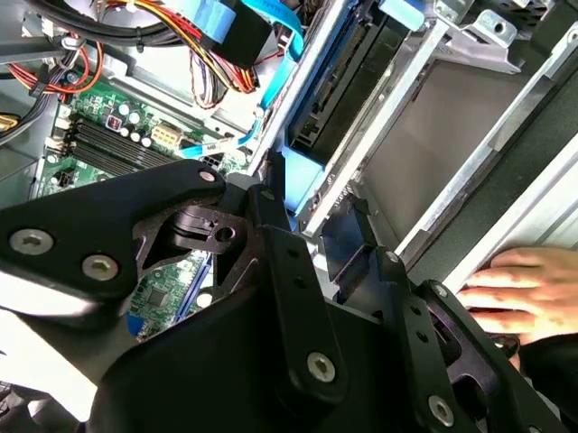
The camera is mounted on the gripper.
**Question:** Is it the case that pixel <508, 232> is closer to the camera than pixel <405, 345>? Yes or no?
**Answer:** no

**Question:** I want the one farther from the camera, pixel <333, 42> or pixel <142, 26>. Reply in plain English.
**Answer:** Looks like pixel <142, 26>.

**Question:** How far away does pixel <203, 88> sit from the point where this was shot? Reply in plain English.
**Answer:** Somewhere near 264 millimetres.

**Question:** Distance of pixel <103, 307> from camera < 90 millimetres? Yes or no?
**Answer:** yes

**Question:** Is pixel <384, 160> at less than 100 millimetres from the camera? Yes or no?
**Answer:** no

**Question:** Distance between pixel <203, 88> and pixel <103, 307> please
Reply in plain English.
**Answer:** Looks like 233 millimetres.

